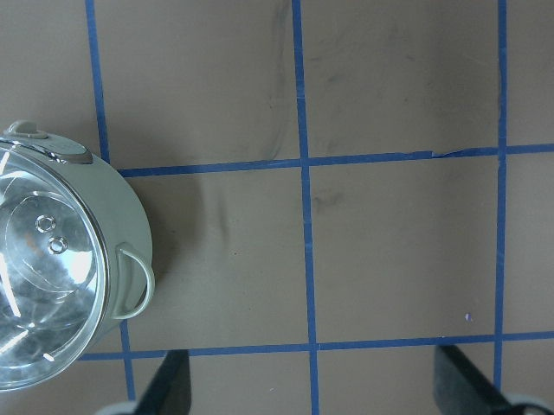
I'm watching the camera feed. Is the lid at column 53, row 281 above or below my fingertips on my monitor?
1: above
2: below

1

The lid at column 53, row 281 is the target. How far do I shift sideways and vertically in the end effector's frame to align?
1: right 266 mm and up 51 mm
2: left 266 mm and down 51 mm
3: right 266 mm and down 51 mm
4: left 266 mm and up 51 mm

2

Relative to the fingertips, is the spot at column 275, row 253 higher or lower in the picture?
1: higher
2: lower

1

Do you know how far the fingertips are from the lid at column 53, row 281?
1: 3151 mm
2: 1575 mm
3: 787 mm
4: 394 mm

4

